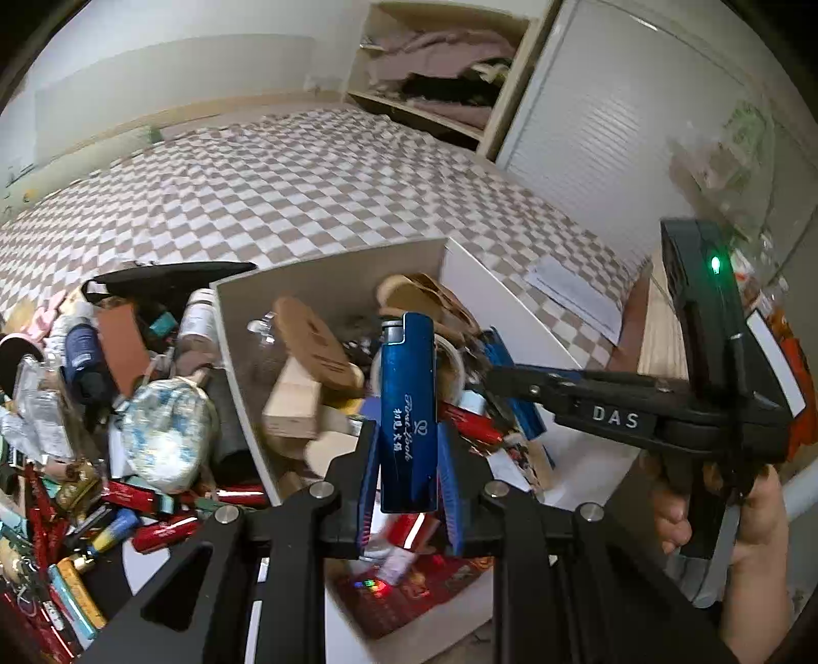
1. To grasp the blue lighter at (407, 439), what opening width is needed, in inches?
0.8 inches
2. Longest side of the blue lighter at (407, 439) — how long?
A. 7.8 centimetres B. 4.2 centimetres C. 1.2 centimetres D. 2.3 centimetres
A.
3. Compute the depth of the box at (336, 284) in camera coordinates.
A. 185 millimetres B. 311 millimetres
B.
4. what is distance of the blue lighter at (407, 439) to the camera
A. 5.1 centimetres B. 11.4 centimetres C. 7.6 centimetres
B.
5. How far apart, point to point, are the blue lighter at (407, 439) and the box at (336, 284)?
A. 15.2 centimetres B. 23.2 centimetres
B.
